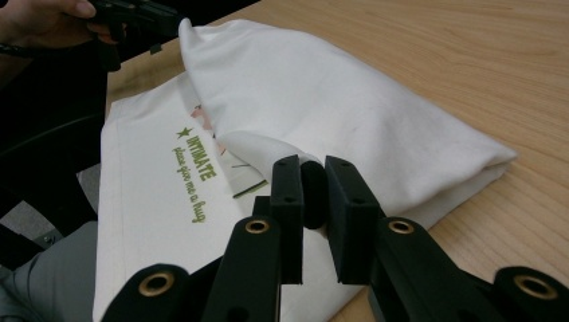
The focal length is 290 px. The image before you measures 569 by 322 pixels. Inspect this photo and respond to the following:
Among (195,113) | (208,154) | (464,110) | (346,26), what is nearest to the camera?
(464,110)

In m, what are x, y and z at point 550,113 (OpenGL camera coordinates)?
(0.160, 0.028, -0.174)

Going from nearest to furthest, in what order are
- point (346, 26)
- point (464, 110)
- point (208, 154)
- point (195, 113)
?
point (464, 110), point (208, 154), point (195, 113), point (346, 26)

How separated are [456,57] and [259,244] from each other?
0.847 ft

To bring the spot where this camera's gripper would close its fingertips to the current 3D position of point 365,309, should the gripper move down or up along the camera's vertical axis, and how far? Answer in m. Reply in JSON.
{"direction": "down", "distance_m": 0.057}

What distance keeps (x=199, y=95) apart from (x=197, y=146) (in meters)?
0.048

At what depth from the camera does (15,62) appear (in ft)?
1.242

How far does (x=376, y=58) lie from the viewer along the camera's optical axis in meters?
0.279

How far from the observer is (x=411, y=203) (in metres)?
0.123

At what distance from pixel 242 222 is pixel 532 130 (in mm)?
186

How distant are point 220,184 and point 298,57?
0.118m

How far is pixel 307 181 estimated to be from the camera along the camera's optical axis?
0.325 ft

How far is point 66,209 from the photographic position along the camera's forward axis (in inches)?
20.12

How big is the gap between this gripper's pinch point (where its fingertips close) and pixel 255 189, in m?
0.086

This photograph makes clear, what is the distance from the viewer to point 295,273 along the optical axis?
0.075 m

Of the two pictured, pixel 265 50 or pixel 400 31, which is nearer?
pixel 265 50

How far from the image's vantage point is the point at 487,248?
12.9 centimetres

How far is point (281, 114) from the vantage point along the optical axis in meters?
0.203

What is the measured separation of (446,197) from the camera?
0.139 m

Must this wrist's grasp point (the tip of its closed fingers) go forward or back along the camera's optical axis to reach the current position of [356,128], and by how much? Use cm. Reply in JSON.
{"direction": "forward", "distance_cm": 4.6}

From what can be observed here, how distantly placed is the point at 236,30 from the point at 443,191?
0.250 meters

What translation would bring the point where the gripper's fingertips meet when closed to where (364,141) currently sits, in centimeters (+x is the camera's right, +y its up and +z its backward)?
(3.0, 1.6, -3.0)

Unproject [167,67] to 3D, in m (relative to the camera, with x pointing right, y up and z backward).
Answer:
(-0.172, 0.137, -0.428)

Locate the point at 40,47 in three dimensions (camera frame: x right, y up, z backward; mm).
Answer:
(-309, 144, -368)

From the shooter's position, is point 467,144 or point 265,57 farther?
point 265,57

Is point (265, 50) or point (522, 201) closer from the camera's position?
point (522, 201)
